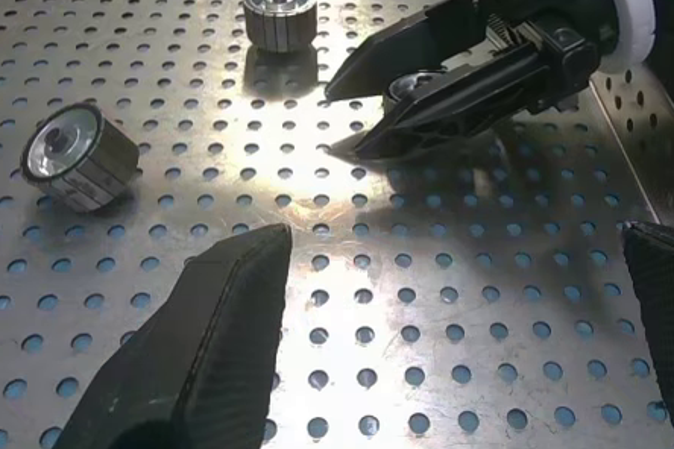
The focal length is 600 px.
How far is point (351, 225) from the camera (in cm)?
22.9
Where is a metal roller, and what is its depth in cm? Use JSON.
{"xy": [278, 5], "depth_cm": 28.4}
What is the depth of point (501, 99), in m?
0.23
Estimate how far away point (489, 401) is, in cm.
18.3
